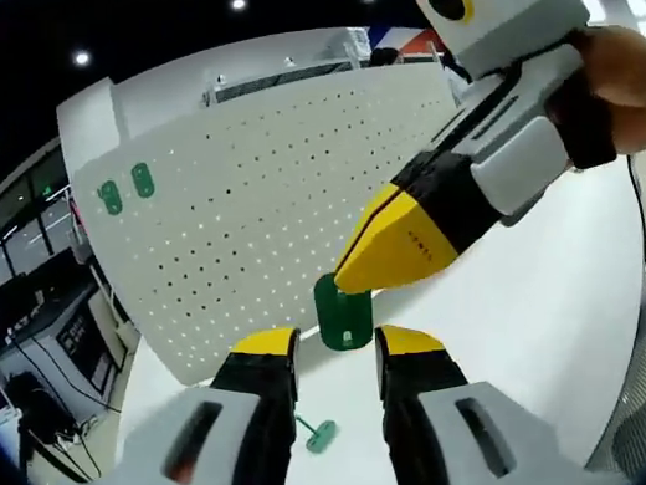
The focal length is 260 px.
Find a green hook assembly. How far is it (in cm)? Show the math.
Location: (342, 314)
Edges: (316, 315), (372, 306)
Span in the image = sqrt((372 - 316)**2 + (315 - 306)**2) = 57 px
Physical span ~ 2.5 cm
Depth = focal length * physical span / span in the image = 260 * 2.5 / 57 = 11.4 cm
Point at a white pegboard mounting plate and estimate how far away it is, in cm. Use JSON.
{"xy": [263, 212], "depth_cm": 34.8}
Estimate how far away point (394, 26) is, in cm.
352.8
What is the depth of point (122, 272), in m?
0.260
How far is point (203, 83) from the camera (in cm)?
235.9
